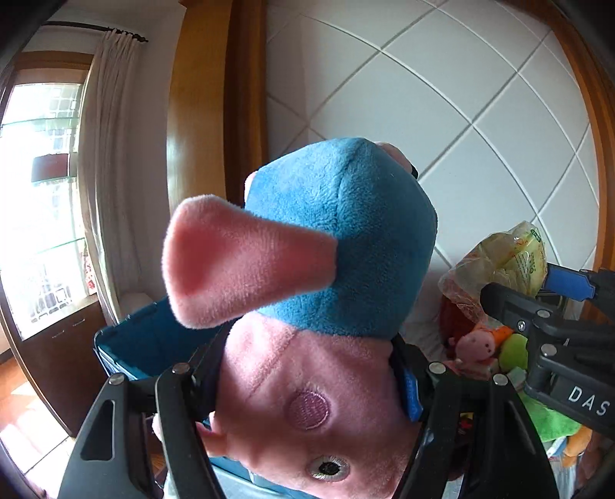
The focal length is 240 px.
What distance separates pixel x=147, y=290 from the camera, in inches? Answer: Somewhere near 49.3 in.
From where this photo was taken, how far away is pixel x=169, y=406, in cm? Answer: The camera is 5.3 cm from pixel x=169, y=406.
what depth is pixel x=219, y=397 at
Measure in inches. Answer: Roughly 2.9 in.
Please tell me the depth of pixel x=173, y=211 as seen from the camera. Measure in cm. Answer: It's roughly 81.2 cm from the lens.
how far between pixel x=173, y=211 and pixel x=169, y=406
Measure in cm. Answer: 93.0 cm
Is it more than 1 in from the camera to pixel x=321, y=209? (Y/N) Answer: Y
